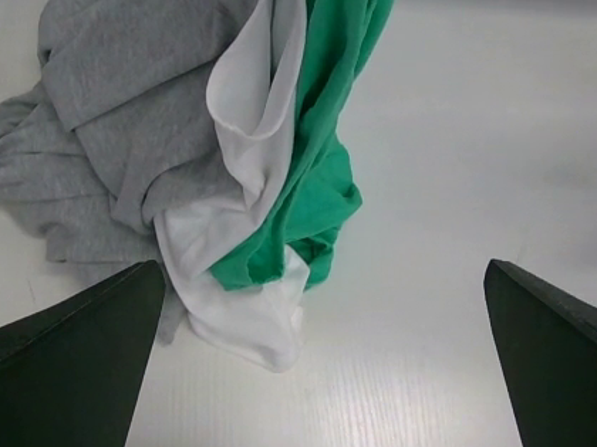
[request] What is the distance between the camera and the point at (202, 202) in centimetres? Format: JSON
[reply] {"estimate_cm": 33.4}
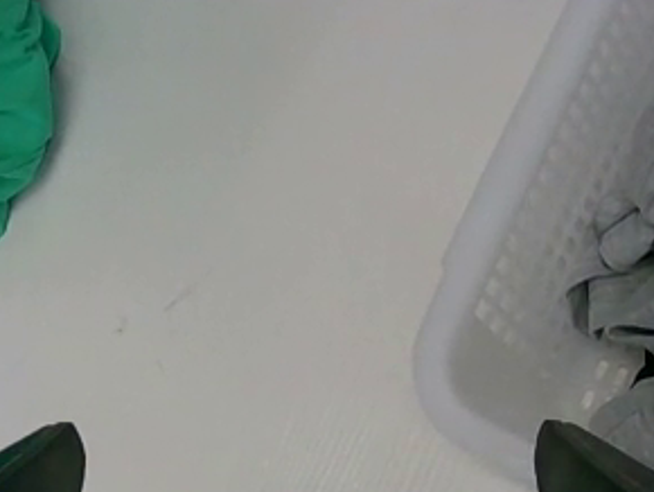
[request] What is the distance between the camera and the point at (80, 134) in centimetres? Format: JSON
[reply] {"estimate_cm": 61.1}
